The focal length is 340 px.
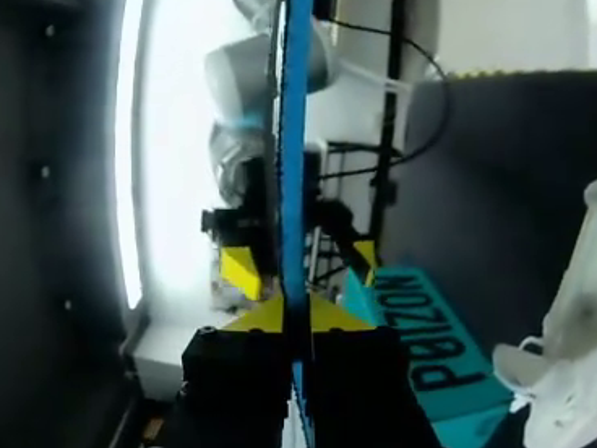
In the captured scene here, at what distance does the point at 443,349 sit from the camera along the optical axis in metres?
0.455

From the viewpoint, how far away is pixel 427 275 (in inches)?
26.32

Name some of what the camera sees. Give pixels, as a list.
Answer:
- insole (294,159)

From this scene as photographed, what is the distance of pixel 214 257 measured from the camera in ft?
11.431

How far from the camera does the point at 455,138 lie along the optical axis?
56.6 cm

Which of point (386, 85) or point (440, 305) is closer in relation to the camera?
point (440, 305)

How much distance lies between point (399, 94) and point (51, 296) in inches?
155.67

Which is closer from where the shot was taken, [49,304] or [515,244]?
[515,244]

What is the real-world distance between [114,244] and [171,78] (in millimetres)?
1636

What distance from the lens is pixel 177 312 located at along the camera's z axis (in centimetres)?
380.0

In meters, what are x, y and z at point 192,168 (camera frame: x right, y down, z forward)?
(-1.017, -0.514, 3.134)

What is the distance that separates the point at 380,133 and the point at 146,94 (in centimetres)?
226.6

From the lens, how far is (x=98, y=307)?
11.178 ft

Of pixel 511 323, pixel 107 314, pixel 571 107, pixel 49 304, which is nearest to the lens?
pixel 571 107

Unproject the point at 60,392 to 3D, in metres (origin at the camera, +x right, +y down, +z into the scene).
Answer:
(-2.323, 1.809, 2.527)

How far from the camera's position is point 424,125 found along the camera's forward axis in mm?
704

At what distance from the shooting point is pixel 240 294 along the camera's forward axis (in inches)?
143.47

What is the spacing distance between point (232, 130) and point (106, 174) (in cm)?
300.8
